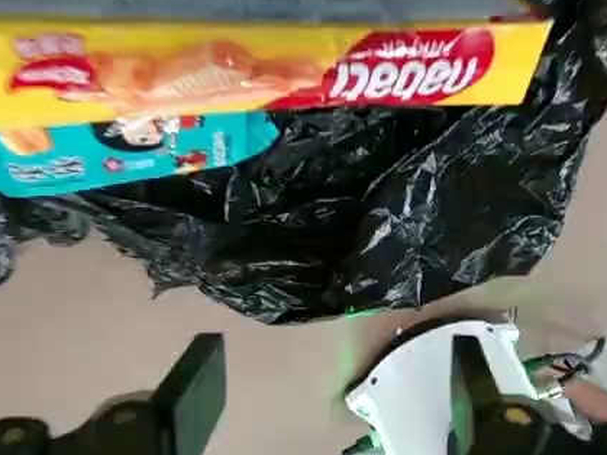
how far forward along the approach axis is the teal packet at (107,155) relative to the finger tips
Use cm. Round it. 9 cm
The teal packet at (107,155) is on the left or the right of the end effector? left
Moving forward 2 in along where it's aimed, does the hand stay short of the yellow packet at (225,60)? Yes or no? no
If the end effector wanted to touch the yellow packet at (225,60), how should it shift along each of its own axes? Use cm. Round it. left: 3 cm / up: 8 cm / forward: 2 cm
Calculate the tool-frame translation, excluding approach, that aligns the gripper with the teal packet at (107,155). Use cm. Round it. left: 11 cm / up: 5 cm
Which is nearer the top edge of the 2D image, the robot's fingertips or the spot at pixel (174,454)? the robot's fingertips
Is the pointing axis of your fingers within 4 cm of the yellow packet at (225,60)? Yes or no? no
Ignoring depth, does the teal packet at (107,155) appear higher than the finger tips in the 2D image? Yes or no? yes
